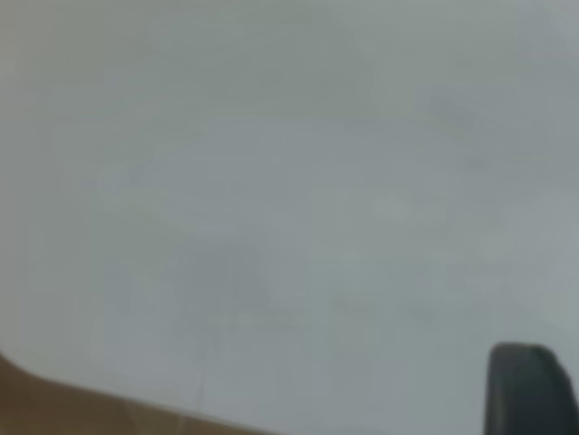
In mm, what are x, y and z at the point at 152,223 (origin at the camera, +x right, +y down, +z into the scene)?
(-59, 3, 424)

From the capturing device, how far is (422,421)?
401 millimetres

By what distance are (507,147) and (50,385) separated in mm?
218

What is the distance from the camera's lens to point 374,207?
16.73 inches

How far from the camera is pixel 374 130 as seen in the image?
1.425ft

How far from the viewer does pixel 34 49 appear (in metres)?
0.445

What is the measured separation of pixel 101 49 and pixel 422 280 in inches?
6.99

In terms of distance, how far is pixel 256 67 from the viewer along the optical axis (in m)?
0.443

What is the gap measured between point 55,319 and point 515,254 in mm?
195

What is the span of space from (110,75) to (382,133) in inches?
4.91

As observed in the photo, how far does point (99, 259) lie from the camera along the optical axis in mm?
420

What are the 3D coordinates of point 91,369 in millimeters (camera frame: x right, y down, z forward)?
(-81, 62, 408)

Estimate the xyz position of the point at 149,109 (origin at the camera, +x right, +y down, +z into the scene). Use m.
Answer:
(-0.062, -0.048, 0.437)

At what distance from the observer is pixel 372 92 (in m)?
0.439

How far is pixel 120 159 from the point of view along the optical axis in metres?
0.431

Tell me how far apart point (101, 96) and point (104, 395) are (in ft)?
0.430

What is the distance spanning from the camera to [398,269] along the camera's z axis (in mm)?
418

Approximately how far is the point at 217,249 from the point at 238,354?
0.045 m
